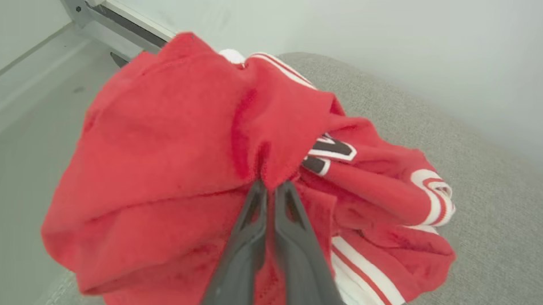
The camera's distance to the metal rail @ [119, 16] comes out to 60 cm.
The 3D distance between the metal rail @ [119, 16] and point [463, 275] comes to 73 cm.
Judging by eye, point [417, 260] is 17 cm from the camera.
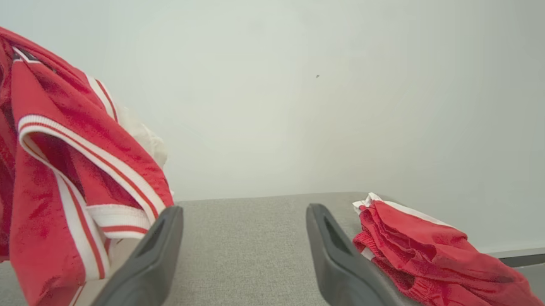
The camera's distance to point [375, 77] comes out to 69 cm.
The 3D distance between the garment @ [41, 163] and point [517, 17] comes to 87 cm.
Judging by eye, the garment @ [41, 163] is 19 cm from the camera.
